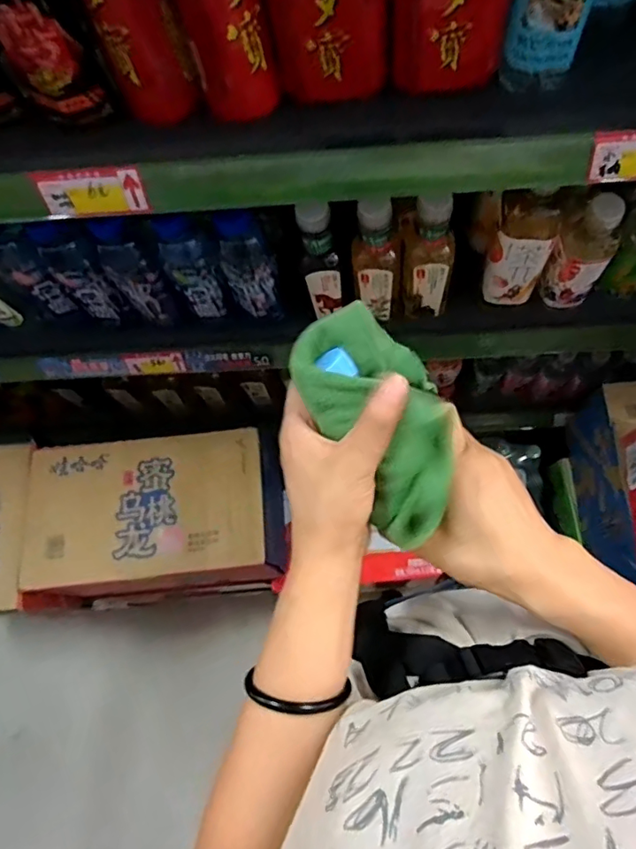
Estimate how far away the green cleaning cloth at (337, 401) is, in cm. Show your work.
Endpoints: (322, 317), (440, 524)
Actual size: about 15.6 cm
Size in pixels = sqrt((440 - 322)^2 + (524 - 317)^2) = 238 px
Focal length: about 530 px
Depth = focal length * actual size / size in pixels = 530 * 15.6 / 238 = 34.7 cm
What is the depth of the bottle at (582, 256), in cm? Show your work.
Endpoints: (608, 191), (561, 309)
Actual size: about 16.1 cm
Size in pixels = sqrt((608 - 561)^2 + (309 - 191)^2) = 127 px
Depth = focal length * actual size / size in pixels = 530 * 16.1 / 127 = 67.2 cm
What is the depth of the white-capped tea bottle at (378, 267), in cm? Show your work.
Endpoints: (376, 197), (376, 318)
Actual size: about 15.1 cm
Size in pixels = 318 - 197 = 121 px
Depth = focal length * actual size / size in pixels = 530 * 15.1 / 121 = 66.1 cm
